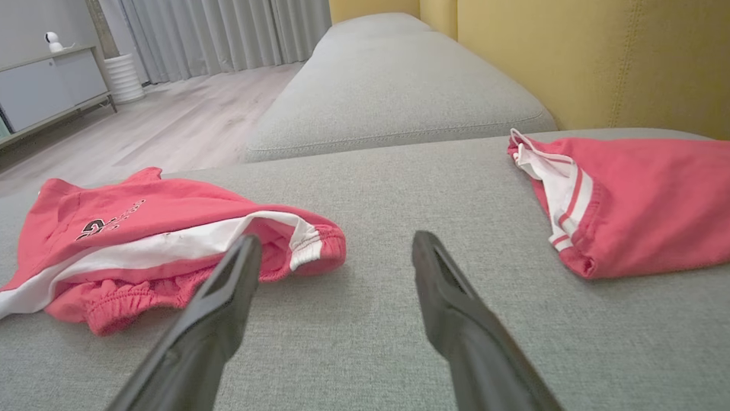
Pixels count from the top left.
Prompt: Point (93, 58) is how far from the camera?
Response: ~2.533 m

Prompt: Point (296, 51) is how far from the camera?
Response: ~3.573 m

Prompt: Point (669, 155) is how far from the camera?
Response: ~0.302 m

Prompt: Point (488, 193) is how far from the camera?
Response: ~0.328 m

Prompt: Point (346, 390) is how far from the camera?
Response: ~0.187 m

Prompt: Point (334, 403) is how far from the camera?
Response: ~0.182 m

